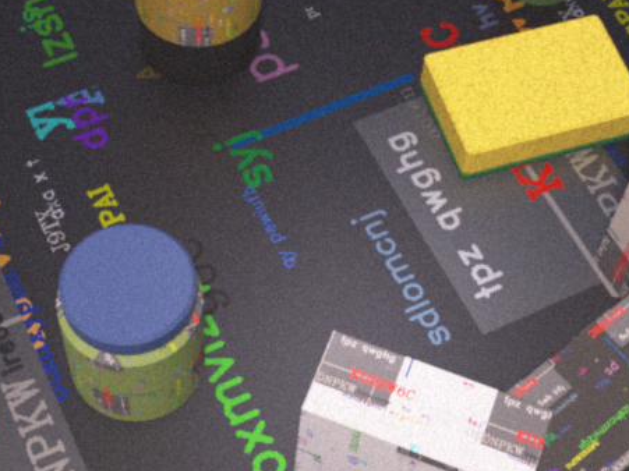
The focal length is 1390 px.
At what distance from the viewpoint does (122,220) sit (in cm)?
79.2

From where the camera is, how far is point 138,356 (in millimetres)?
666

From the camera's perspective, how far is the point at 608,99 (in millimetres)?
814

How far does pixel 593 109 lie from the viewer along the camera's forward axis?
2.656 feet

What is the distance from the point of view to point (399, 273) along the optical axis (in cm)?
78.5

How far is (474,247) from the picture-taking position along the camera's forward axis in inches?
31.32

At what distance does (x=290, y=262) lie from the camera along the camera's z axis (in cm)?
78.4
